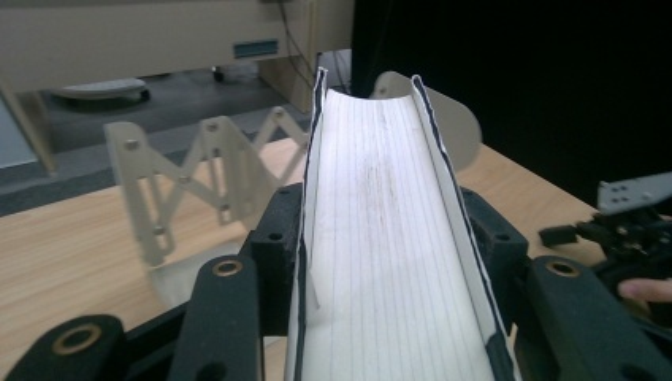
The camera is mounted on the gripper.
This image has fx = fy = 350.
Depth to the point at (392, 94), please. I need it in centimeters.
Maybe 41.8 cm.

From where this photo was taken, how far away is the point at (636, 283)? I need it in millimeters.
I'd say 320 mm.

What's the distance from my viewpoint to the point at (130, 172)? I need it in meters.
Close to 0.289 m.

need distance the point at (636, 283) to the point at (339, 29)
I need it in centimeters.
169.6 cm

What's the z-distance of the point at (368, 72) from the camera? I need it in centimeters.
About 157.8 cm from the camera.

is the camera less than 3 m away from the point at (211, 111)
yes

